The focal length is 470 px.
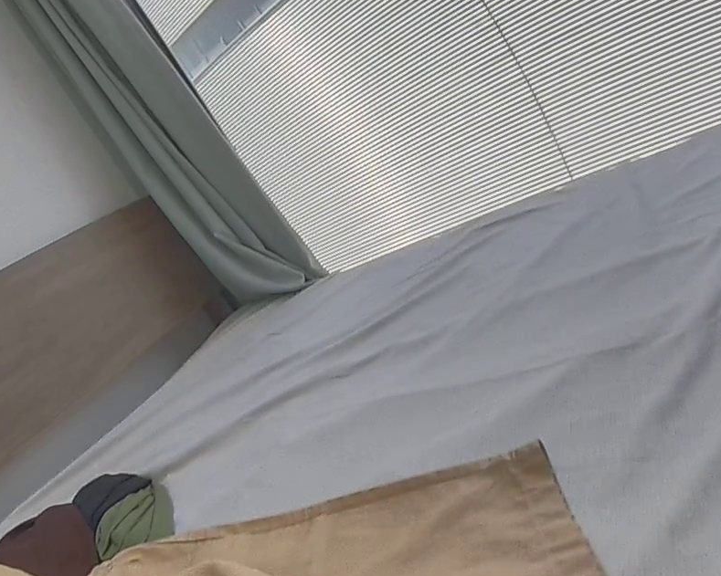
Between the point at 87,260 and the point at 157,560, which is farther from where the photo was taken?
the point at 87,260

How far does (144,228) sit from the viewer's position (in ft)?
4.414

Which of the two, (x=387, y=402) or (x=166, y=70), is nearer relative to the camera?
(x=387, y=402)

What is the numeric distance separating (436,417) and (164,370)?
0.981 meters

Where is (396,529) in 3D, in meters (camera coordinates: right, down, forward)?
(0.035, 0.186, 0.349)

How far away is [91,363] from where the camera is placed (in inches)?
41.65

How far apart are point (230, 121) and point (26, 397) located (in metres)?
0.945

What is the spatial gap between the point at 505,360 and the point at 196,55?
125.5cm

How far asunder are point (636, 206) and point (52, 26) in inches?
62.07

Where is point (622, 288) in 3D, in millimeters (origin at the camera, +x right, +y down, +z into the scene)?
(303, -5, 537)

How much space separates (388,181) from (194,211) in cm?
55.6

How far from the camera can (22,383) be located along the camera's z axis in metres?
0.890

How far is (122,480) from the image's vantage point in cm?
58.0

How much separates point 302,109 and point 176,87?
0.356m

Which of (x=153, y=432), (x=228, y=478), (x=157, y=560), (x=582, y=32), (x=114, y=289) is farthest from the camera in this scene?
(x=114, y=289)

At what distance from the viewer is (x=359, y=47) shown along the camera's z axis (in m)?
1.167

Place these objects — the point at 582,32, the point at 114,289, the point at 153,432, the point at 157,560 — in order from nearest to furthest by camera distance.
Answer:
the point at 157,560, the point at 153,432, the point at 582,32, the point at 114,289

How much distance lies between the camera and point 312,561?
349 mm

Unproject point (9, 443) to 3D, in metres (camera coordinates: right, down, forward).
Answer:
(-0.760, 0.335, 0.813)

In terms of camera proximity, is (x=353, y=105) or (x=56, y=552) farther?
(x=353, y=105)

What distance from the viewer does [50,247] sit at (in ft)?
3.536

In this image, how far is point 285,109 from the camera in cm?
127.6

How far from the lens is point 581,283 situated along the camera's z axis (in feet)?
1.973
